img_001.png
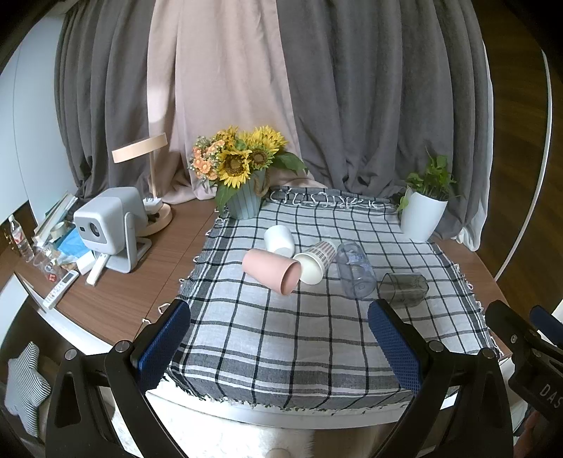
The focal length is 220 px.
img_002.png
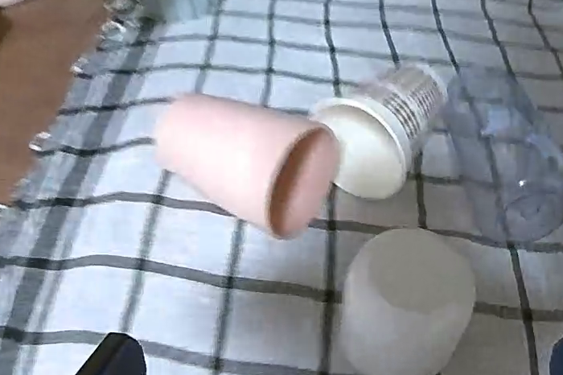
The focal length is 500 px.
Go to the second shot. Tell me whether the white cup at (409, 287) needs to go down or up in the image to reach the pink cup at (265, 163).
up
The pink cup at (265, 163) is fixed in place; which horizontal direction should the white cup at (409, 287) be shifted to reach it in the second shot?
left
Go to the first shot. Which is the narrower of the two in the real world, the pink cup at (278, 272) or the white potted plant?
pink cup
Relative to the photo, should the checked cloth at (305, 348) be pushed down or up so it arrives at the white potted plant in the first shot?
up
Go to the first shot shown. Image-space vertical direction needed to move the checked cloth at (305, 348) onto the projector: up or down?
up
